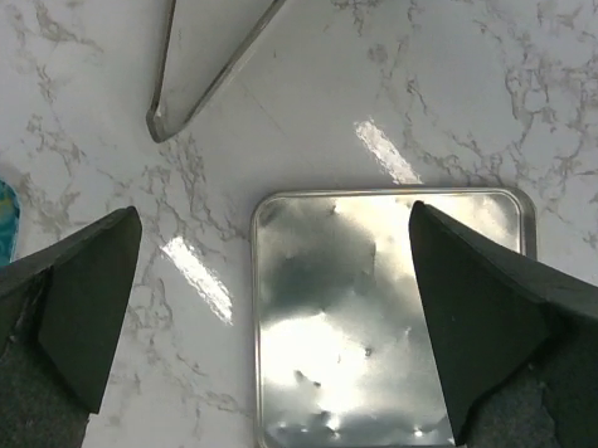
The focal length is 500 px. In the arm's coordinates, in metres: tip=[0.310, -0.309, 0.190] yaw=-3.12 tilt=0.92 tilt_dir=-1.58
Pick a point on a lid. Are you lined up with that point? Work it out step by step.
Lid: pixel (390, 319)
Going straight down, the gripper lands at: (267, 197)
Offset right in the picture ≈ 0.081 m
Offset up in the picture ≈ -0.082 m
Picture right, in the arm's axes = (cos(yaw), sin(yaw)) = (cos(-3.12), sin(-3.12)) = (-1.000, -0.022)
Picture up, in the arm's axes = (-sin(yaw), cos(yaw)) = (0.022, -1.000)
Move = offset right × picture right + offset up × picture up = 0.081 × (-1.000, -0.022) + (-0.082) × (0.022, -1.000) = (-0.083, 0.080) m
New position = tip + move = (0.310, -0.309) + (-0.083, 0.080) = (0.227, -0.229) m
Length of the move = √((-0.083)² + 0.080²) = 0.115 m
Lined up (within 0.02 m)? 0.115 ≥ 0.02, so no
